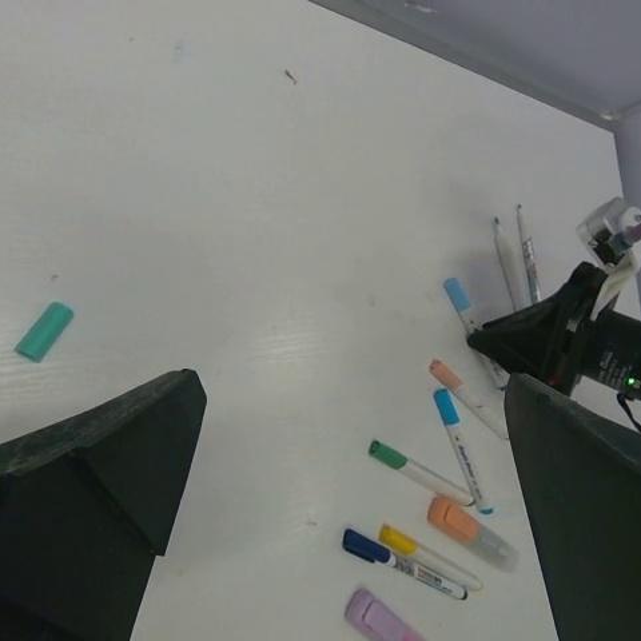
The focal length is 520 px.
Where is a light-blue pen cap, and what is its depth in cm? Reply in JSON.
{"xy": [452, 286], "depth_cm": 47.6}
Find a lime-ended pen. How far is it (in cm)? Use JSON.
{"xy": [390, 457], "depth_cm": 39.7}
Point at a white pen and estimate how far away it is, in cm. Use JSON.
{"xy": [446, 407], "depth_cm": 44.6}
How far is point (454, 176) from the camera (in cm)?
50.4
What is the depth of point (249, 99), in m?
0.365
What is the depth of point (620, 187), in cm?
75.7
